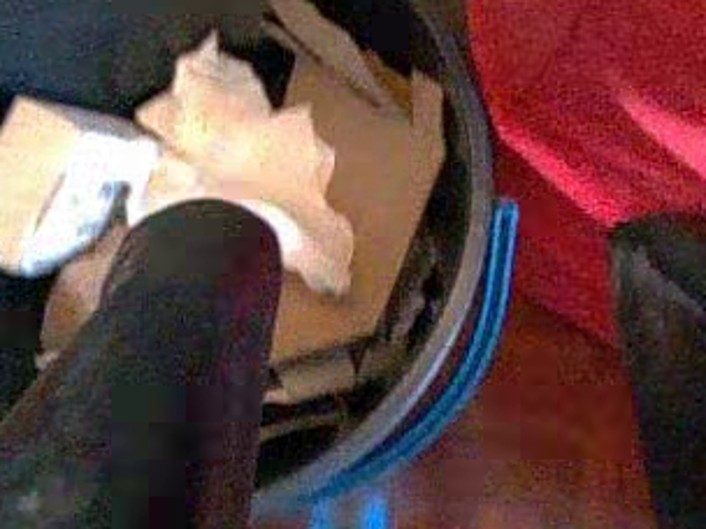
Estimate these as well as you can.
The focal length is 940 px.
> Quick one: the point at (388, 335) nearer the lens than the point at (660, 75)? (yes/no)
No.
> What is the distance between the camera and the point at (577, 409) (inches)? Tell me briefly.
Roughly 25.5 inches from the viewpoint.
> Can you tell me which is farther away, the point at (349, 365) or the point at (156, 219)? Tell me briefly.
The point at (349, 365) is more distant.
